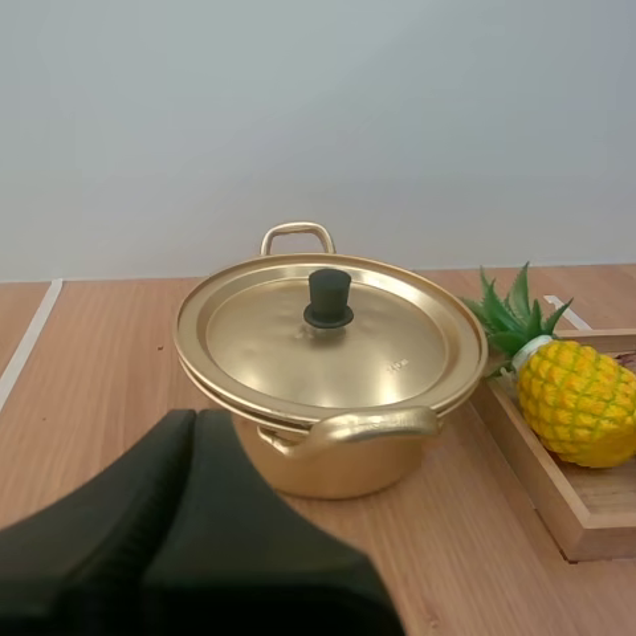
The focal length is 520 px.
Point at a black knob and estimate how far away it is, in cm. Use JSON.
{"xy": [327, 296], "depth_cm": 27.4}
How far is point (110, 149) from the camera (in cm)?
42.4
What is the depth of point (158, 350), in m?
0.39
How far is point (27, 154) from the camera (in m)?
0.42
